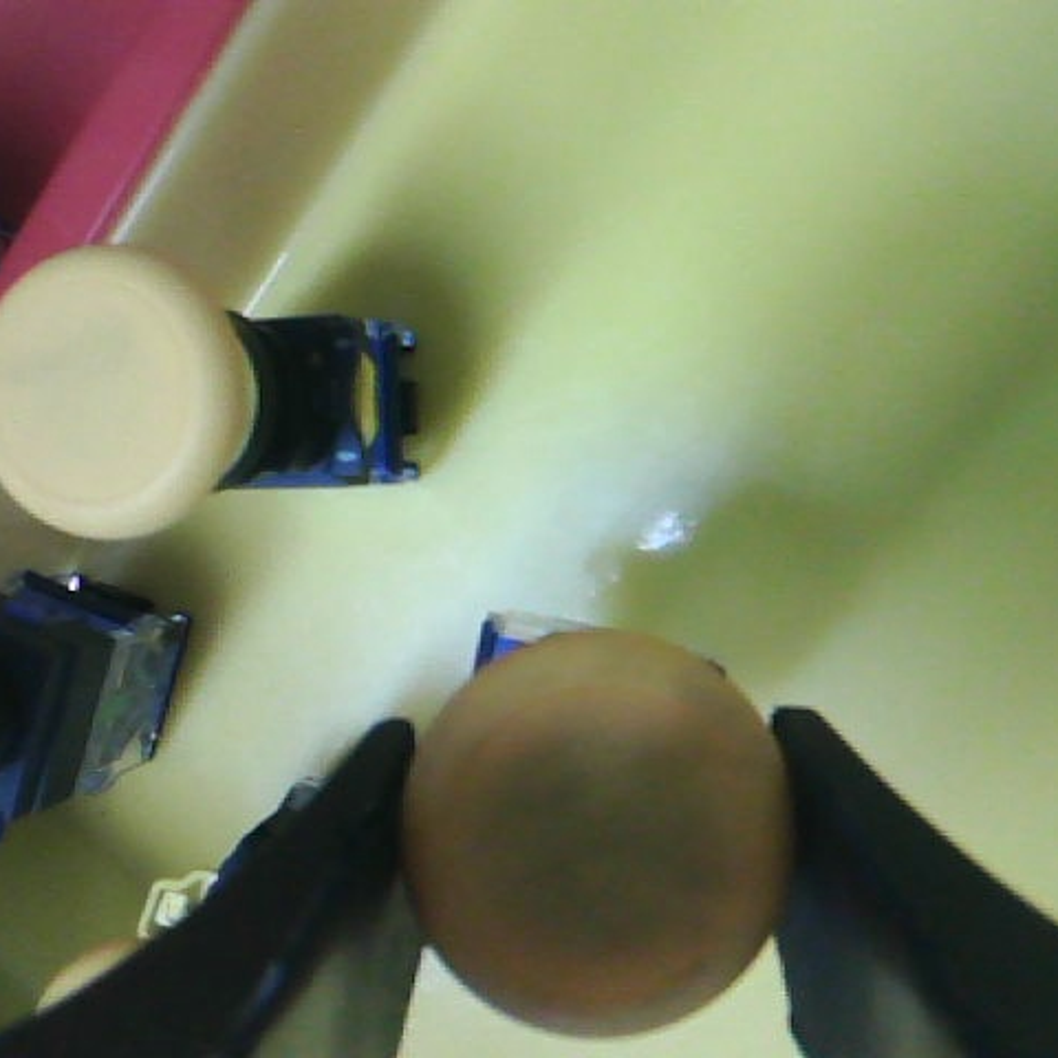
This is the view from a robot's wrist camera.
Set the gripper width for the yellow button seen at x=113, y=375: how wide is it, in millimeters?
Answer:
38 mm
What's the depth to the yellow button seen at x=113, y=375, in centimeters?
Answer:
14.3 cm
